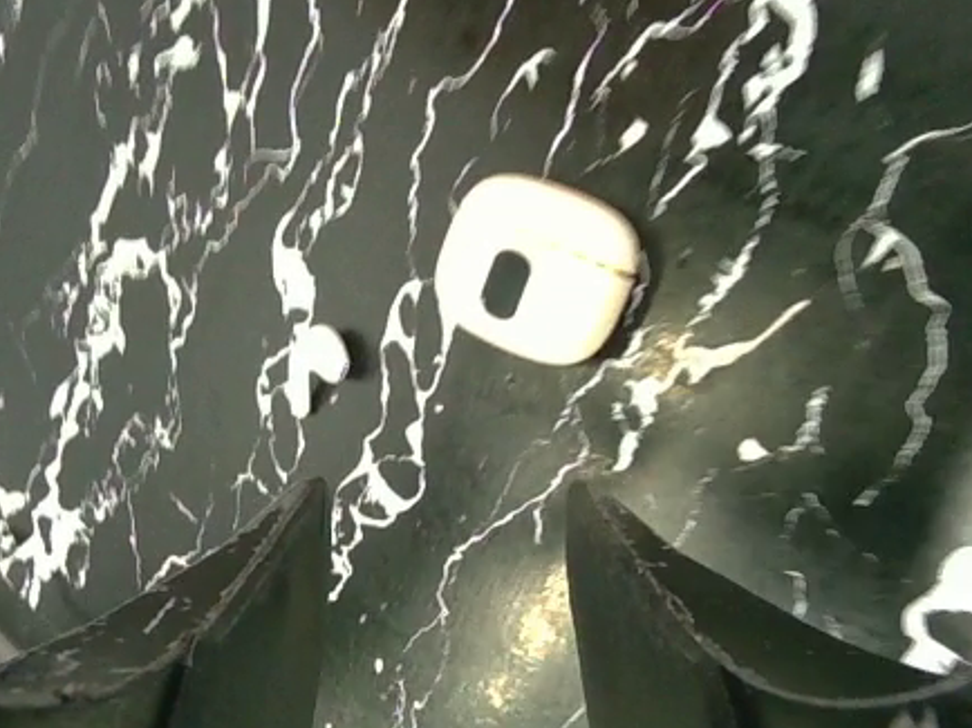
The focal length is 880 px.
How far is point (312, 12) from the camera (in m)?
0.294
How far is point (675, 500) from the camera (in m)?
0.231
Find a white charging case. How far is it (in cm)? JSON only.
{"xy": [536, 276], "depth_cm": 22.6}
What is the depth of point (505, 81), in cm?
25.8
